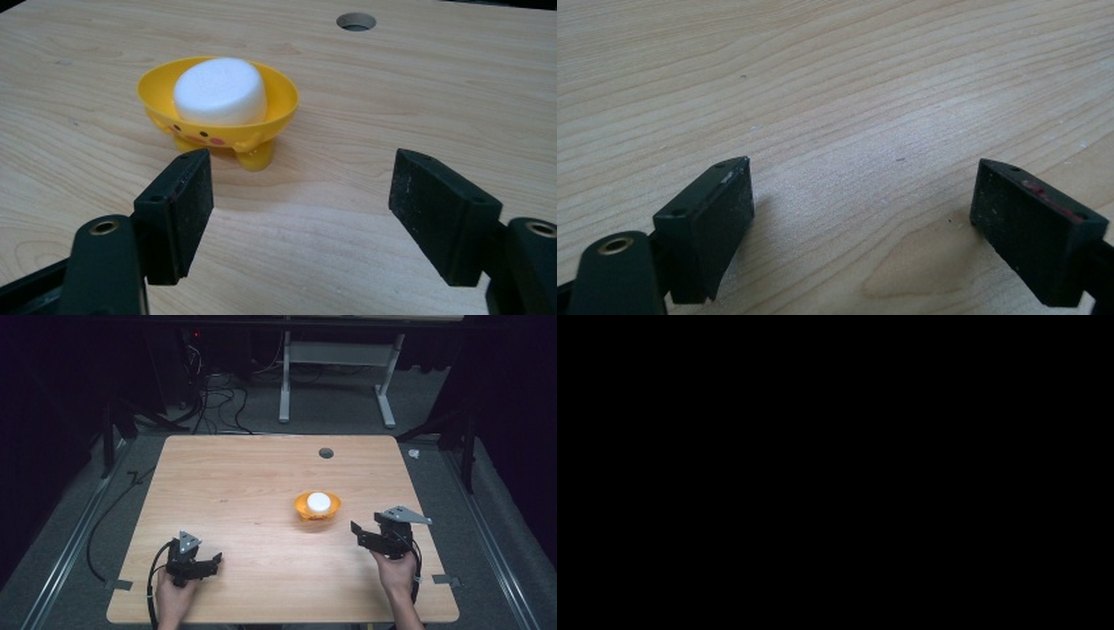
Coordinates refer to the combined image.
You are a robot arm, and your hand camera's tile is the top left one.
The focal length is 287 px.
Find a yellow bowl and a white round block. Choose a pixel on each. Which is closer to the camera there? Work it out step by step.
Yellow bowl: at (280, 97), depth ≈ 21.4 cm
White round block: at (221, 90), depth ≈ 19.2 cm
Compare the depths: 19.2 < 21.4
Closer to the camera: white round block
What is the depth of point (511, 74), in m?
0.280
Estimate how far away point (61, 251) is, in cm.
19.6
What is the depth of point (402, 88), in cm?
27.8
